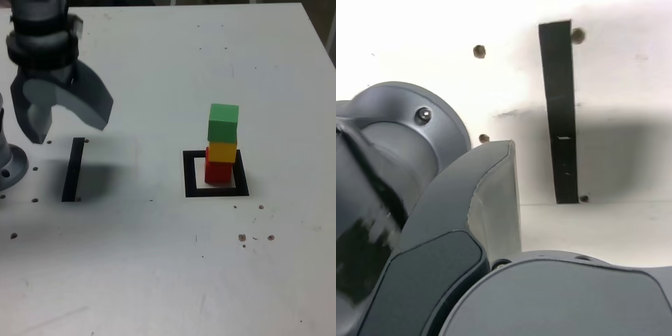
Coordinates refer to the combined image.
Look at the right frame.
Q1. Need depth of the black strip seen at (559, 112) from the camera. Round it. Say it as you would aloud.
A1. Eight inches.

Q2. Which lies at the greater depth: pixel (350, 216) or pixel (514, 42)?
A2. Pixel (514, 42).

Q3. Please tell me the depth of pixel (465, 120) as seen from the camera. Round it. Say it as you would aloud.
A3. Eight inches.

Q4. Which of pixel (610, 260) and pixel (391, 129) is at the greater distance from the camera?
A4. Pixel (610, 260).

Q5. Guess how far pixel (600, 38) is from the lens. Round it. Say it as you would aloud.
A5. Seven inches.

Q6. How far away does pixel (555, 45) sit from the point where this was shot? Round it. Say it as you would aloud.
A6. Seven inches.

